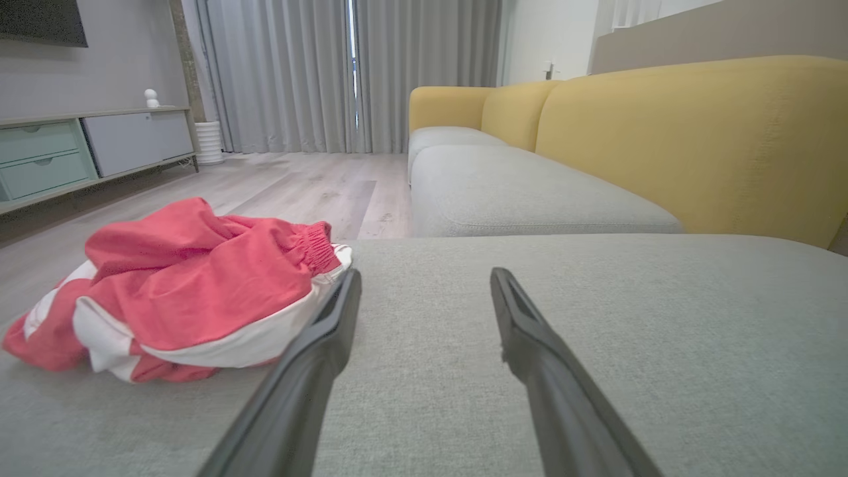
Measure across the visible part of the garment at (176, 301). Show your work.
Physical size: about 14.2 cm
Endpoints: (165, 380), (192, 198)
Size in pixels = sqrt((192 - 165)^2 + (380 - 198)^2) = 184 px
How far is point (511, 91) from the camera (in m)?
2.042
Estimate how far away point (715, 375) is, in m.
0.223
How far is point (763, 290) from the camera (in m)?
0.327
